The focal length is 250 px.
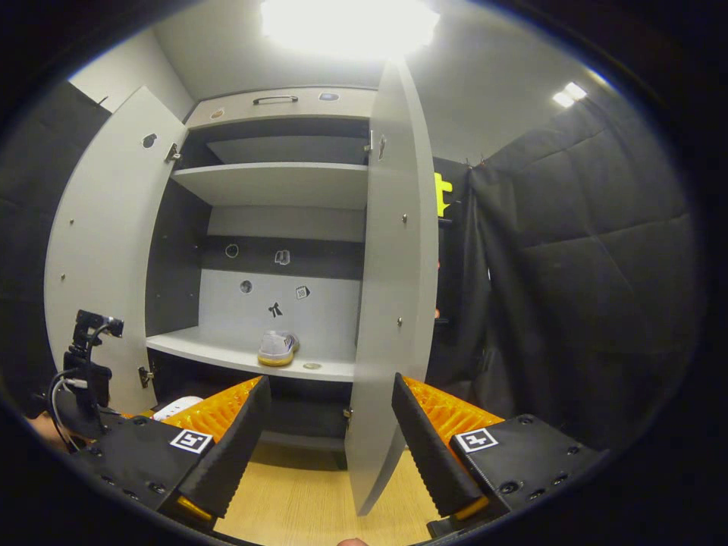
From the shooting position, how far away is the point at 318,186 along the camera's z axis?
1.771ft

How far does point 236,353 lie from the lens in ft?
1.414

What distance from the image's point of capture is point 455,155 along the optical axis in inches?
43.07

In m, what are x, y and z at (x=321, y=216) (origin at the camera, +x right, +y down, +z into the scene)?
(-0.120, -0.189, 0.690)

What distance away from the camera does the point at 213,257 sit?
0.634 metres

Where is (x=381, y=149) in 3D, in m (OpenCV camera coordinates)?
(0.032, -0.203, 0.311)

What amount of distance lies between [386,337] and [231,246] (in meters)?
0.610

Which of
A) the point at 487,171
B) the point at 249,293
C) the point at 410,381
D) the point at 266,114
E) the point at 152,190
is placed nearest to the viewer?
the point at 410,381

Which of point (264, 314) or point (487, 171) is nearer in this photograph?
point (264, 314)

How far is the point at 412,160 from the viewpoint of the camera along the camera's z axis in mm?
178

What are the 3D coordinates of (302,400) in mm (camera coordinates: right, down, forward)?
(-154, 392, 562)

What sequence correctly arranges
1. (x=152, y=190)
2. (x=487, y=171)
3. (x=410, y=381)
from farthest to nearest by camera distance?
(x=487, y=171)
(x=152, y=190)
(x=410, y=381)

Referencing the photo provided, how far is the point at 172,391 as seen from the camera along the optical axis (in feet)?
1.317

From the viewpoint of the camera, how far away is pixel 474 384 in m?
0.936

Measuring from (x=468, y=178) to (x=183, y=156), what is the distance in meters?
1.219

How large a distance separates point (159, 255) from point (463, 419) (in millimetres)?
614

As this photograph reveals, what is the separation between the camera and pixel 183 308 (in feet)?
1.732

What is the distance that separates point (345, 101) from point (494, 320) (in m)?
1.025

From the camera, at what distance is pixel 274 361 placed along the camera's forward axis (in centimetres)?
39.2

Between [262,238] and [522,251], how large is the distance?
0.918 m

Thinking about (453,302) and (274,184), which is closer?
(274,184)

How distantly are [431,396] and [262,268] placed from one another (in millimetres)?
638

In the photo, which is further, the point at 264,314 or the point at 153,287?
the point at 264,314
